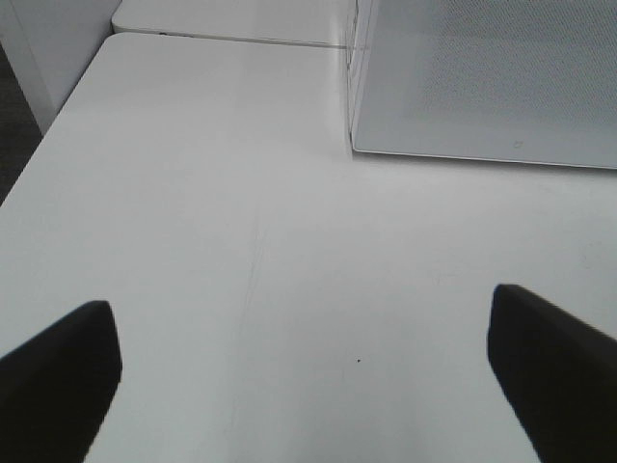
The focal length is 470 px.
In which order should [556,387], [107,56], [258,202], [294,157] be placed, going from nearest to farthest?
[556,387]
[258,202]
[294,157]
[107,56]

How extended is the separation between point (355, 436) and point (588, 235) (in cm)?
31.4

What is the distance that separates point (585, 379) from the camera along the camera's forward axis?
0.085 metres

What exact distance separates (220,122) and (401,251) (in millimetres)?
275

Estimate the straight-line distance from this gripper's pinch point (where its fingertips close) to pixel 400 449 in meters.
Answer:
0.264

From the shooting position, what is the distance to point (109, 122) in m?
0.574

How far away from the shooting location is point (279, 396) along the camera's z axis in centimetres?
35.8

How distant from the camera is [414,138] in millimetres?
517

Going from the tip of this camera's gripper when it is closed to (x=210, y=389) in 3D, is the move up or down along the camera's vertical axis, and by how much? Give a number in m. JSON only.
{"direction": "down", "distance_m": 0.103}

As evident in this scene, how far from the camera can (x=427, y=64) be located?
44.6 centimetres

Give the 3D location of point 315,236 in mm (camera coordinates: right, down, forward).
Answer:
(9, 26, 465)

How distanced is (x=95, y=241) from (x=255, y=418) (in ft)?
0.742

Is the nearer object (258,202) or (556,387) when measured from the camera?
(556,387)

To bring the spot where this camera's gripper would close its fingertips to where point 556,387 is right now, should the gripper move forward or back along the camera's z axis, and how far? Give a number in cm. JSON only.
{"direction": "back", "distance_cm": 2.6}

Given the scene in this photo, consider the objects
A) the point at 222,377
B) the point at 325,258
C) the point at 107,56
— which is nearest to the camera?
the point at 222,377

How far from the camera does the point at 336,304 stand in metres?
0.415

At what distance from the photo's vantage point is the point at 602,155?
51.9 centimetres

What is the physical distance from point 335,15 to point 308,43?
10.5 centimetres

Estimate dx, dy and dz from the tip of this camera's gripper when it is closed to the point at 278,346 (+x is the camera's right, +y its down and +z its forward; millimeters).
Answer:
(-23, 78, 265)

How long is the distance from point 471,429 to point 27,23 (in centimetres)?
58.0

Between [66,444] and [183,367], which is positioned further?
[183,367]

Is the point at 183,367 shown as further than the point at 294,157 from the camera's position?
No

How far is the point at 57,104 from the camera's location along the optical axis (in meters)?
0.589

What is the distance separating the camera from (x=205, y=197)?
0.496m

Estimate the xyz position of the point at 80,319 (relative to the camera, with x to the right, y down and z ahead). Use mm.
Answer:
(-49, 24, 105)

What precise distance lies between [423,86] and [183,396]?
34.9 cm

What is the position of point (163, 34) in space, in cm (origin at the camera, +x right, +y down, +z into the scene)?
(-21.7, -26.7, 72.6)
